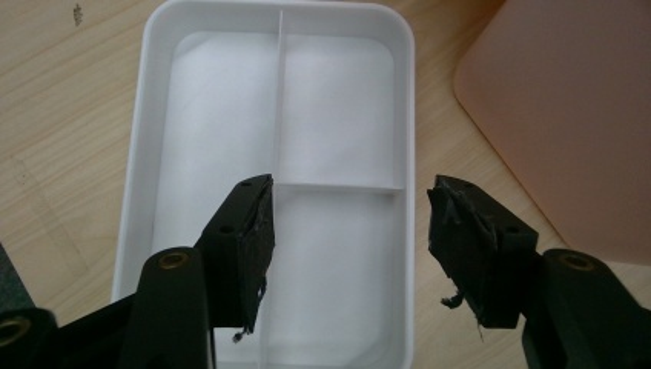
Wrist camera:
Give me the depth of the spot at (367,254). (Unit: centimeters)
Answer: 20.2cm
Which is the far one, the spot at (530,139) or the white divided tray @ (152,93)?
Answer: the white divided tray @ (152,93)
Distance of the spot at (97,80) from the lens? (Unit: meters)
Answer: 0.215m
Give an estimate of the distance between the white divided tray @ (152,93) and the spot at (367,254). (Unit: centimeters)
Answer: 16.6cm
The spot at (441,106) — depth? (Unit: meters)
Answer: 0.215m
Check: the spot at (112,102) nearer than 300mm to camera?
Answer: yep
